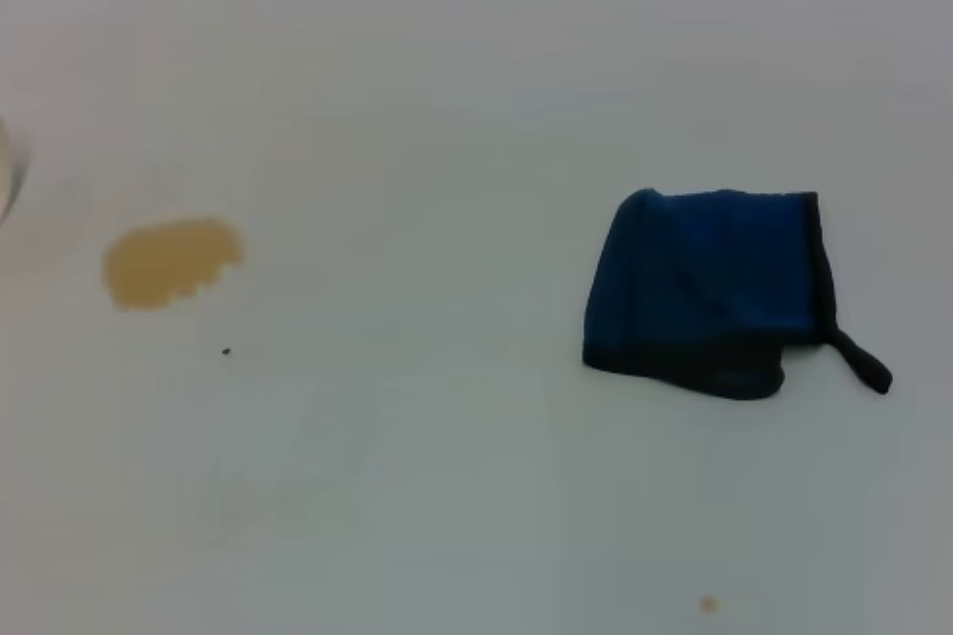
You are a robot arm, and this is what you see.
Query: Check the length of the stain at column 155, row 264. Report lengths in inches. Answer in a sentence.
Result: In the real world, the longest dimension of the stain at column 155, row 264 is about 2.8 in.
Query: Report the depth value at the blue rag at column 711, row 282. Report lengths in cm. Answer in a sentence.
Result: The camera is separated from the blue rag at column 711, row 282 by 60.1 cm.
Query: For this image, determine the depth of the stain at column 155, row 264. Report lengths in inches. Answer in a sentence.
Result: In this image, the depth of the stain at column 155, row 264 is roughly 24.5 in.
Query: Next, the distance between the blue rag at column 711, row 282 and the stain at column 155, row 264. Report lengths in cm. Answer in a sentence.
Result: The real-world distance between the blue rag at column 711, row 282 and the stain at column 155, row 264 is approximately 28.8 cm.
